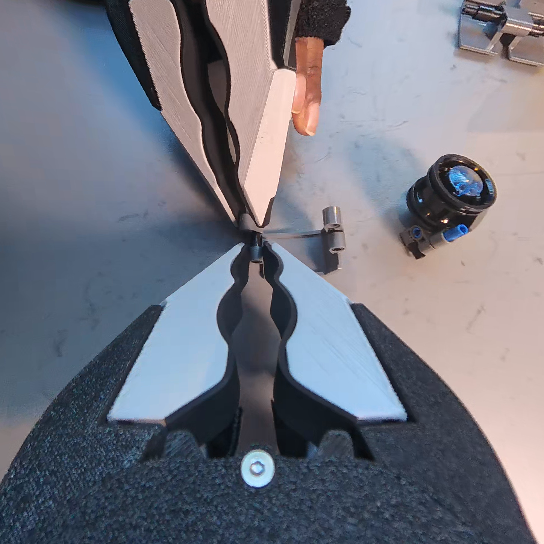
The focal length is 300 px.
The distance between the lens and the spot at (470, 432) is 0.06 m.
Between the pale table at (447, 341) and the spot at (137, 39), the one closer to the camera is the spot at (137, 39).
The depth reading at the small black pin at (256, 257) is 0.15 m.
